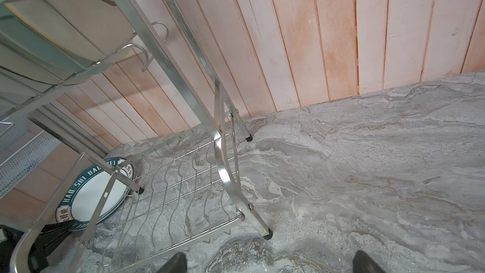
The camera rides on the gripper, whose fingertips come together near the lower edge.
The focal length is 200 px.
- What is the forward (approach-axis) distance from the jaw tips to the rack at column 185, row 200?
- approximately 286 mm
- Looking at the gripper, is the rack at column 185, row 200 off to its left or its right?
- left
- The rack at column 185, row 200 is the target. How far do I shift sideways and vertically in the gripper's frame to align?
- left: 195 mm / down: 203 mm
